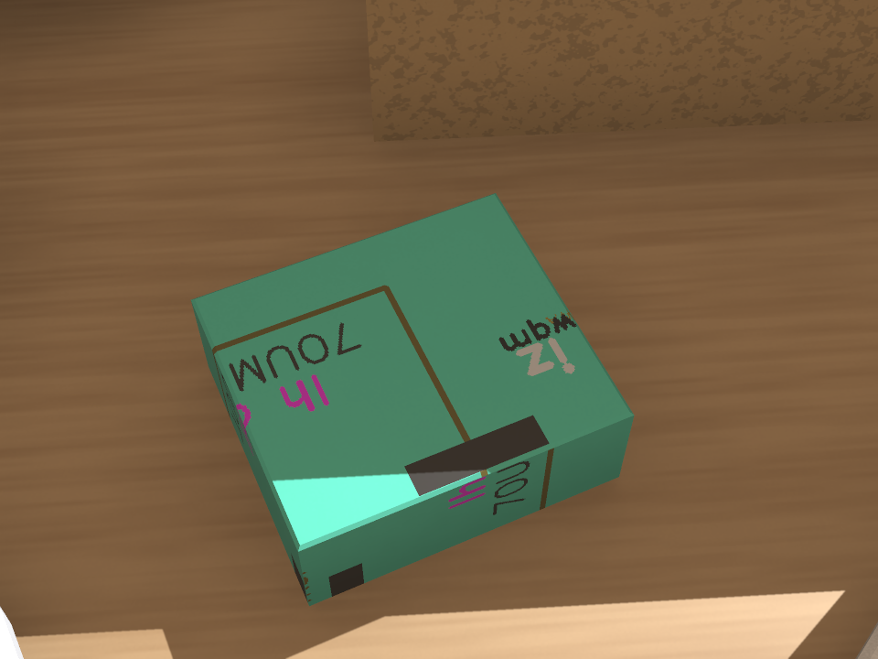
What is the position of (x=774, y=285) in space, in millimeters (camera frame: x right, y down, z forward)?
(86, -11, 336)

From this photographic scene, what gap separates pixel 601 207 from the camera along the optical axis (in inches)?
13.81

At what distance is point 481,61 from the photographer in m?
0.341

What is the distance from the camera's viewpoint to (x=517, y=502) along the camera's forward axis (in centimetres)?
29.0

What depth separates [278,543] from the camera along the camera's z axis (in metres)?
0.295

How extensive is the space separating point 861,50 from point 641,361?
106mm

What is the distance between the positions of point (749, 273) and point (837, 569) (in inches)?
3.27

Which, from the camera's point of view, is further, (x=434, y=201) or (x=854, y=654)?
(x=434, y=201)

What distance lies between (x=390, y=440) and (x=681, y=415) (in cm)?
7.9

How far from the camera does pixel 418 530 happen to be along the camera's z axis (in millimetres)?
279

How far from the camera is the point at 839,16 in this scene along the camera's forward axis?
335 mm

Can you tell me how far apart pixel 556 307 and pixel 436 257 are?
3.1 centimetres

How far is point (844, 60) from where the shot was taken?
1.145ft

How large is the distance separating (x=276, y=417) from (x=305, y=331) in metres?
0.023

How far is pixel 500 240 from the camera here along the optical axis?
0.306 m

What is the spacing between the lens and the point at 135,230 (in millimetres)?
346

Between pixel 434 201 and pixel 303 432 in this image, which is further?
pixel 434 201

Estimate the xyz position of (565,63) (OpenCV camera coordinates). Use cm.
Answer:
(3.3, -7.0, 34.4)

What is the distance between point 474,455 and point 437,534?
0.023 m

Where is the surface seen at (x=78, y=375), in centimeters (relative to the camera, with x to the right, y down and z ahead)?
(-8.9, 1.1, 32.0)
